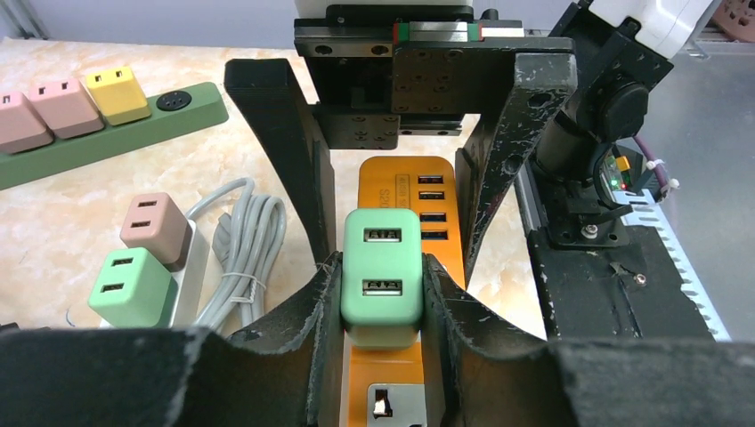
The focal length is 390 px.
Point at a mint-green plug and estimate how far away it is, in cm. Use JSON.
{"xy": [381, 276], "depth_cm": 11.9}
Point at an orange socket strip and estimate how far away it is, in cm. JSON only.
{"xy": [379, 187], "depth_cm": 18.8}
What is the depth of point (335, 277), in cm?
11.7
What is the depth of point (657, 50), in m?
0.262
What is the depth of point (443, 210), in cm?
18.2
